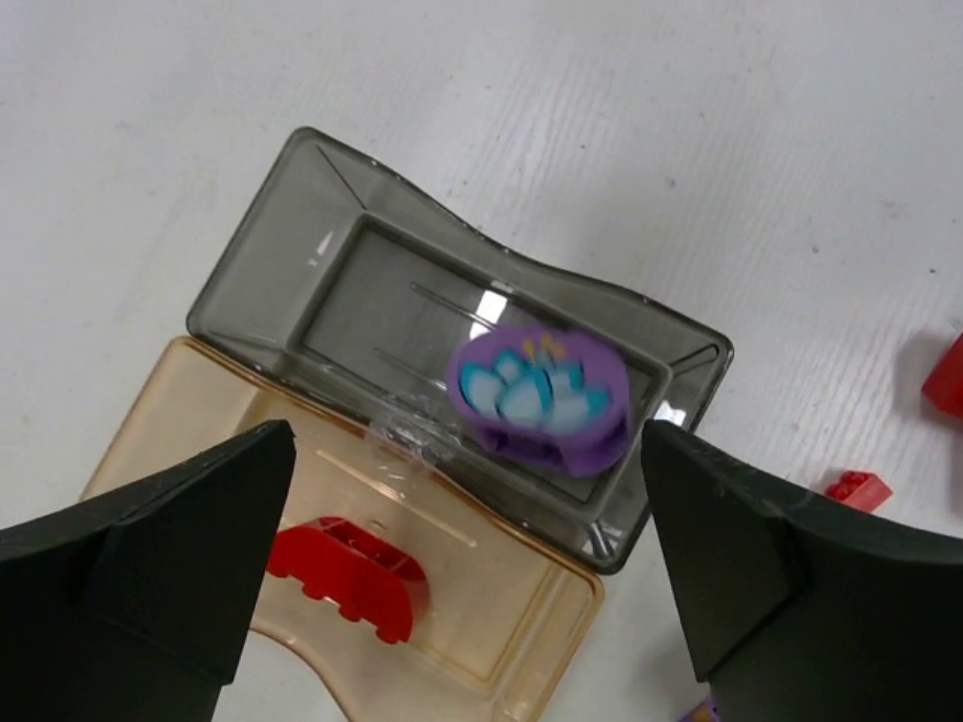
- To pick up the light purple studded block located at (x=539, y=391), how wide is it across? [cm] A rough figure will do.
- 6 cm.
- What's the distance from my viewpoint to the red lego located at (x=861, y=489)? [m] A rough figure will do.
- 0.21 m.
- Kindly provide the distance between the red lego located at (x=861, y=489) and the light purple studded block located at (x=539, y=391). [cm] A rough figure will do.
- 12 cm.
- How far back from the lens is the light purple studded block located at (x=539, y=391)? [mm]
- 197 mm.
